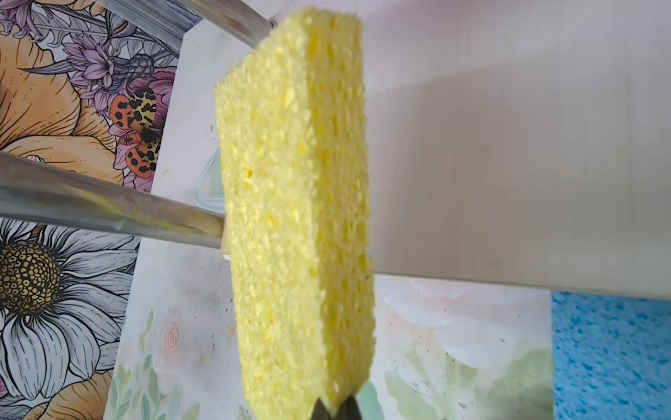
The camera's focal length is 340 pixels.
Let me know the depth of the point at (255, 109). approximately 3.8 in
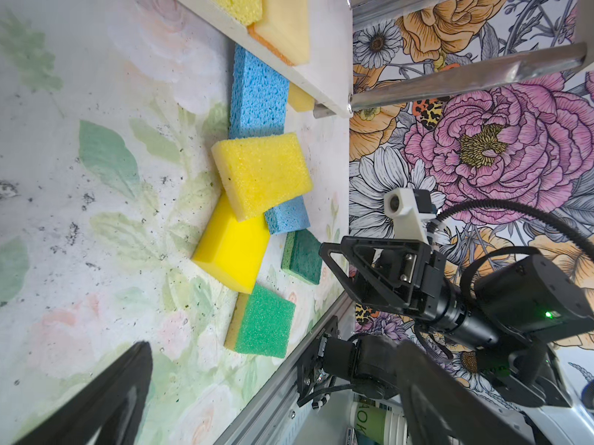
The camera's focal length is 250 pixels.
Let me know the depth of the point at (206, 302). approximately 9.4 in
